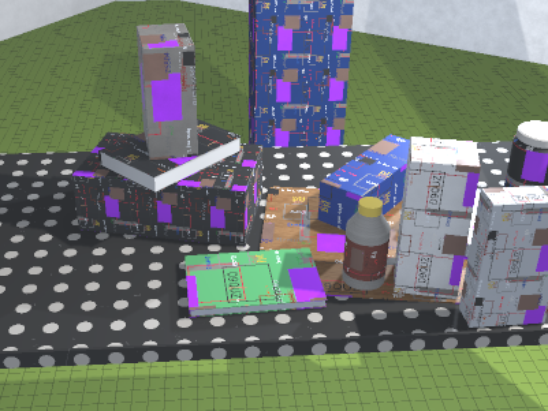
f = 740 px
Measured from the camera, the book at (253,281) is 37.9 inches away.
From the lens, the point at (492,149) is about 53.2 inches away.
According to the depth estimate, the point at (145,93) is 38.4 inches from the camera.
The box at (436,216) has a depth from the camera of 35.6 inches.
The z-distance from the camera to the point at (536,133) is 43.8 inches.
